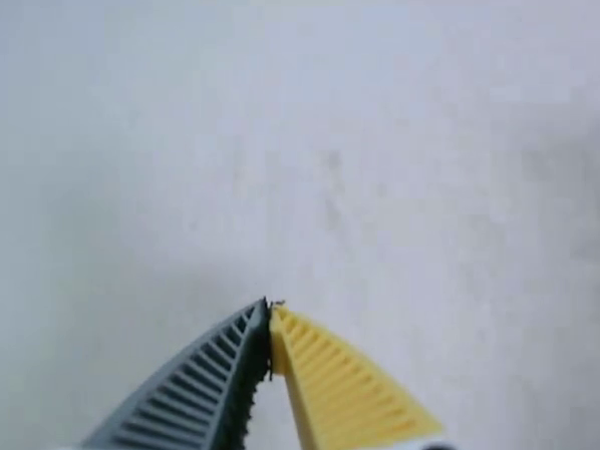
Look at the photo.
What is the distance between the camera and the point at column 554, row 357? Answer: 6.2 inches.
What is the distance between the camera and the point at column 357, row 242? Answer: 7.2 inches.
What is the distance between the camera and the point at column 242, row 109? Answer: 8.6 inches.
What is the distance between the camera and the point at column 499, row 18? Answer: 9.0 inches.
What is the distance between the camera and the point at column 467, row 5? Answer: 9.3 inches.
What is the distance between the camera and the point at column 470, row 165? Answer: 7.7 inches.
